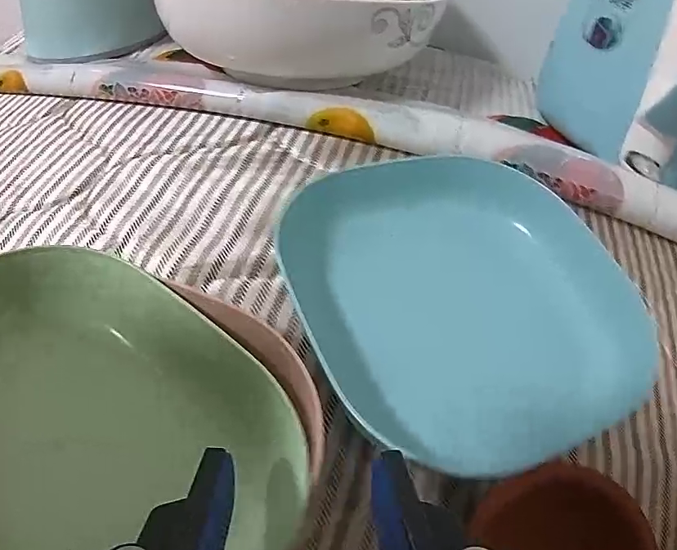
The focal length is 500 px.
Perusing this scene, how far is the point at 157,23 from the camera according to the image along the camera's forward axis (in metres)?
0.356

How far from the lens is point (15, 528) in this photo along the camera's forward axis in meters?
0.119

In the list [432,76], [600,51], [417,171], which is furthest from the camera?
[432,76]

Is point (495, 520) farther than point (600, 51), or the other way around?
point (600, 51)

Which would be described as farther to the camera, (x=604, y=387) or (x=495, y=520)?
(x=604, y=387)

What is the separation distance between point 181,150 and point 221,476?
20.8 cm

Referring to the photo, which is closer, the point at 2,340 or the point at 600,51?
the point at 2,340

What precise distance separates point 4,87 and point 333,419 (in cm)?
33.5

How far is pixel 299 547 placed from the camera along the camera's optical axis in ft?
0.453

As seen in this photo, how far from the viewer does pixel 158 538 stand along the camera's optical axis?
0.252 feet

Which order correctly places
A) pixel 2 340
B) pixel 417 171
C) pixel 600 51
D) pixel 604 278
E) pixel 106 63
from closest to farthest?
1. pixel 2 340
2. pixel 604 278
3. pixel 417 171
4. pixel 600 51
5. pixel 106 63

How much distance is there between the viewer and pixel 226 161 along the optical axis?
0.845ft

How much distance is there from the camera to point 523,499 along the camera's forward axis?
13.0cm

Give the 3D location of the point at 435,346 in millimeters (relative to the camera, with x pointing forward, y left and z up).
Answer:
(188, -37, -26)

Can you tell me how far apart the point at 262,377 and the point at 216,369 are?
0.018m

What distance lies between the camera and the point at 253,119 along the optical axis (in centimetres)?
28.6

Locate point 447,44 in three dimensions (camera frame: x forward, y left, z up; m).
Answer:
(0.407, -0.098, 0.205)

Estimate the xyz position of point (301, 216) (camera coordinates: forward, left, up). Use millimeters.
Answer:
(199, 15, 23)

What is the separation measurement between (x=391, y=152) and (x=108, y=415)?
201mm

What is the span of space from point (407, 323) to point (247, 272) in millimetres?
69

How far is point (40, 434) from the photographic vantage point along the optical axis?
0.457ft

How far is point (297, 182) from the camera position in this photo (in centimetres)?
25.2

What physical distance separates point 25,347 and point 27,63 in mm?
279
